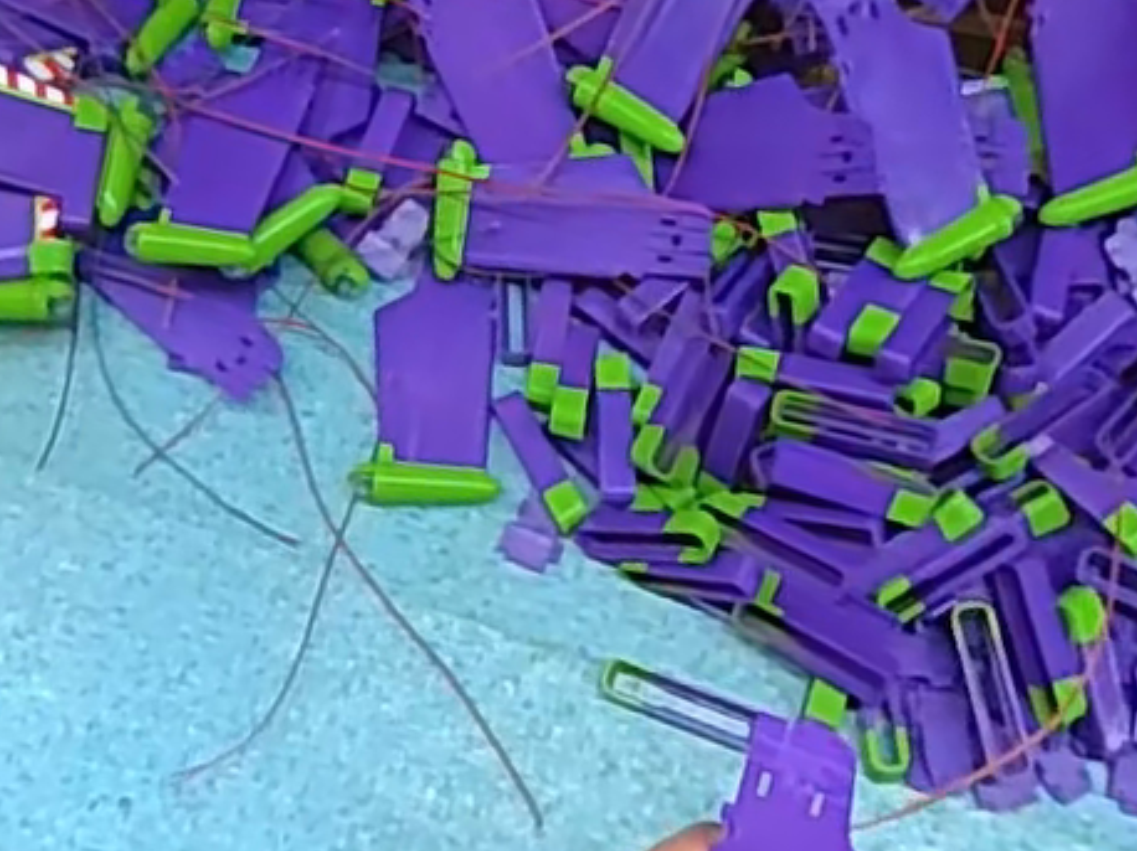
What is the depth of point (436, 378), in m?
0.438
